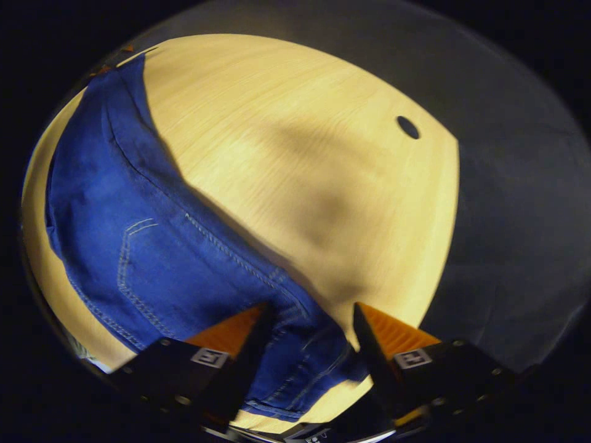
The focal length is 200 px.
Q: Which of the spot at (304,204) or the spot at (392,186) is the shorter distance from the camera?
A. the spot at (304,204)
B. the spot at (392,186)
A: A.
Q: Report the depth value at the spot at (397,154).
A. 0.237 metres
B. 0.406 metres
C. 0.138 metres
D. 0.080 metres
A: A.
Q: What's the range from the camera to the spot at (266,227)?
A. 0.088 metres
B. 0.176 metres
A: B.
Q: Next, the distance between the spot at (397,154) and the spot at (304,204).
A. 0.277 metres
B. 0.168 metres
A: B.
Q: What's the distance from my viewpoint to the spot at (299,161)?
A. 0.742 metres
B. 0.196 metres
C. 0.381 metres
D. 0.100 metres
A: B.
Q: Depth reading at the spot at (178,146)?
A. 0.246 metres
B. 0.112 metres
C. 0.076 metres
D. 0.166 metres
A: D.
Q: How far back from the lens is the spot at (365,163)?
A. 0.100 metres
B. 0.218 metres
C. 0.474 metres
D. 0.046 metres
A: B.
